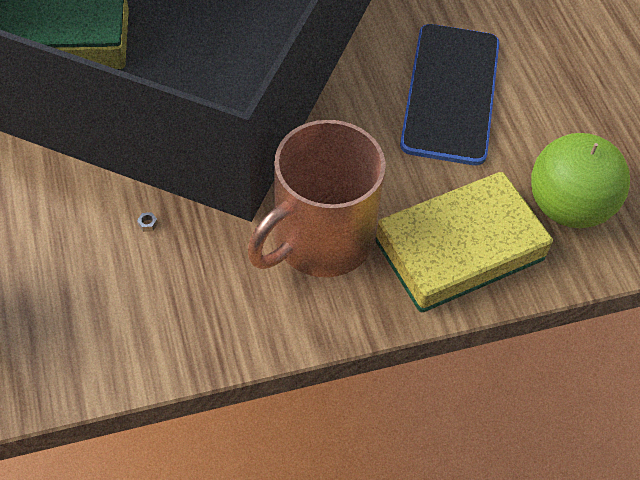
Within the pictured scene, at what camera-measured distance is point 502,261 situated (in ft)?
2.26

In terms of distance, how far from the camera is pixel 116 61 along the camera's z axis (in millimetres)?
797

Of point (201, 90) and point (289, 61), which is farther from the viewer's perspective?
point (201, 90)

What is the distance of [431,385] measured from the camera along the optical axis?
5.567 feet

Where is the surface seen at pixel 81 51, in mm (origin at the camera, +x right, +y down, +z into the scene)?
(-196, -155, 785)

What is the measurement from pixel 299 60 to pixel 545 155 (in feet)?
0.64

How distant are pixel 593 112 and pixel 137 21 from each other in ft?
1.31

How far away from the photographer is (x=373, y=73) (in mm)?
821

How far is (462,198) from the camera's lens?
718 mm

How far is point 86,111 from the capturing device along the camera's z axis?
698 mm

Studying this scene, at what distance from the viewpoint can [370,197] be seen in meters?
0.64

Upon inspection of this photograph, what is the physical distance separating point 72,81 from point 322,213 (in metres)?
0.20

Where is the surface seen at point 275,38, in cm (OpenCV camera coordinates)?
(-3.9, -17.6, 83.4)

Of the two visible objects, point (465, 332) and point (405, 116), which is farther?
point (405, 116)

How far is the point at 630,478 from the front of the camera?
1618 mm

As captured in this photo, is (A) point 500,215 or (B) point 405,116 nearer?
(A) point 500,215

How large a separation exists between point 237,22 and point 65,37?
151 mm
